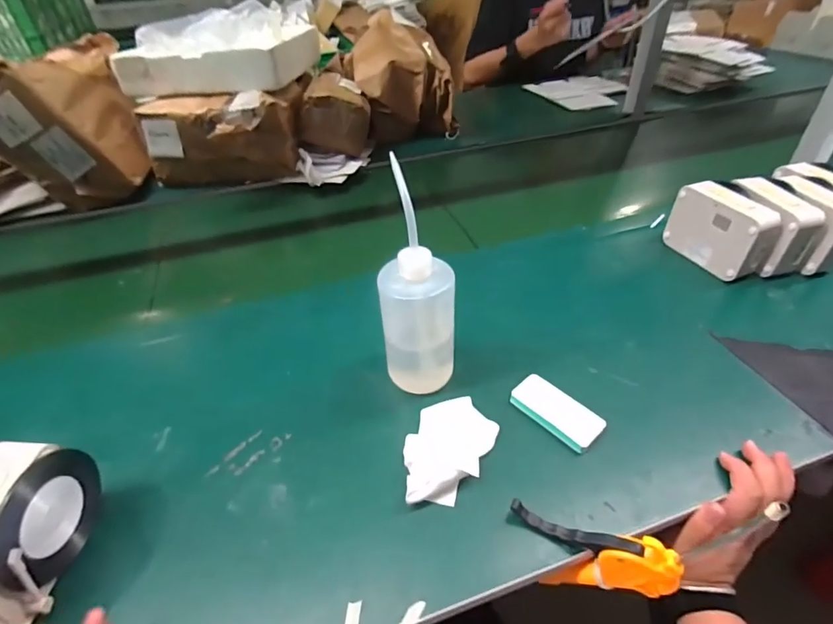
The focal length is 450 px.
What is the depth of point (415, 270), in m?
0.432
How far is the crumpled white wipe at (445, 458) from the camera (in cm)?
44.7
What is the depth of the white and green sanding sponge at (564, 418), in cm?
48.4
